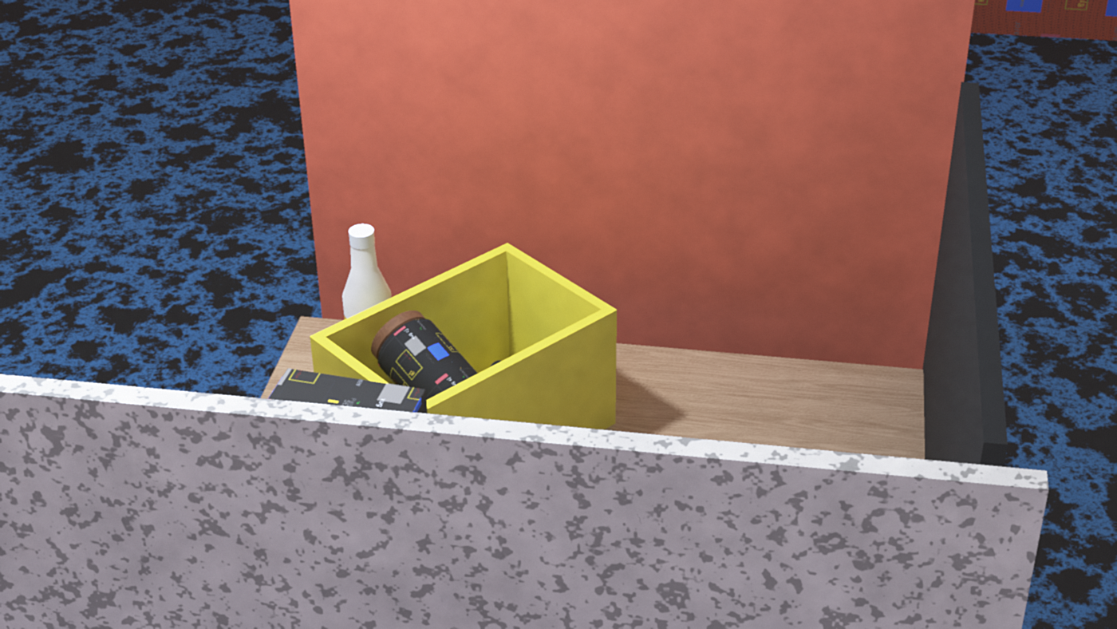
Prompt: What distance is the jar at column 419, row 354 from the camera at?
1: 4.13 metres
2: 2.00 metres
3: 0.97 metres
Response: 2

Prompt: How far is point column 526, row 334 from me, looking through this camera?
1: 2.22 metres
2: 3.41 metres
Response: 1

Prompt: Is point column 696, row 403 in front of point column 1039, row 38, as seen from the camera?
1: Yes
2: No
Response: 1

